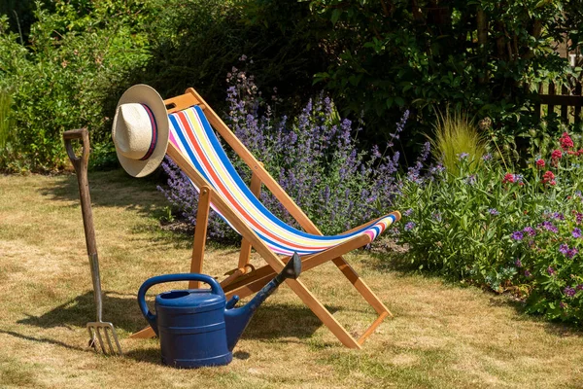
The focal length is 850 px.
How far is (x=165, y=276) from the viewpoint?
4.07m

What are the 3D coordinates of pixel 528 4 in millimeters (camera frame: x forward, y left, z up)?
(6168, -1713, 1375)

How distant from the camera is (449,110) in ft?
22.6

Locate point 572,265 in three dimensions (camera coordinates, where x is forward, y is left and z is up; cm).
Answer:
(472, -156, -39)

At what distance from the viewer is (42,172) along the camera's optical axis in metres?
9.30

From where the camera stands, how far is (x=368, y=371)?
3.98 m

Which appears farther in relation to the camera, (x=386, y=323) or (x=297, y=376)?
(x=386, y=323)

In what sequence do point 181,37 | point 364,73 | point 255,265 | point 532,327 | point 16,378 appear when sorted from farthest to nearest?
point 181,37
point 364,73
point 255,265
point 532,327
point 16,378

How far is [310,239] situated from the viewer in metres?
4.70

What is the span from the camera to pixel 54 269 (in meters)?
5.78

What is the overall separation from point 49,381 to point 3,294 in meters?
1.59

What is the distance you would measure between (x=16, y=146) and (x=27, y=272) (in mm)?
3963

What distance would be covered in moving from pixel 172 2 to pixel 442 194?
517cm

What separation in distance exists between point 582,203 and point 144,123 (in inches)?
108

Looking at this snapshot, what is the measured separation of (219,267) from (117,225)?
152cm

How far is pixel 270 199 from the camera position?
6.38 m

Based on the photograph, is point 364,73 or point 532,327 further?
point 364,73

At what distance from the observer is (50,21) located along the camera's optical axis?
10.1 m

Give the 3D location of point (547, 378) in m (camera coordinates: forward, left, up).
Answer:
(3.90, -1.17, -0.84)

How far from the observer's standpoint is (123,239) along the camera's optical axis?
21.6ft

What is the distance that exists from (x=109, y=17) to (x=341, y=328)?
799 cm

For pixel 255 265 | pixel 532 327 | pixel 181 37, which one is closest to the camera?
pixel 532 327

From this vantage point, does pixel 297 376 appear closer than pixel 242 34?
Yes
